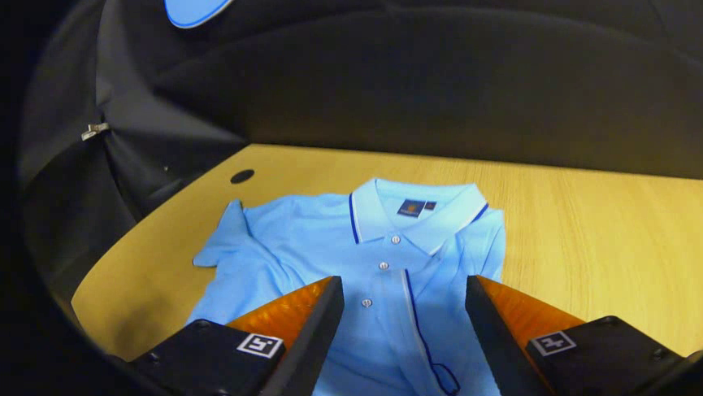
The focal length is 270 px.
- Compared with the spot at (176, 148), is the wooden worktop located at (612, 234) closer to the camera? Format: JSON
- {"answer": true}
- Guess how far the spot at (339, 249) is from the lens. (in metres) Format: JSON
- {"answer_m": 0.282}
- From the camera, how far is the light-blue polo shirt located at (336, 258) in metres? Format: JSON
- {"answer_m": 0.272}
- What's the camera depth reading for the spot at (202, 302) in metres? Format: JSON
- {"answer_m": 0.231}
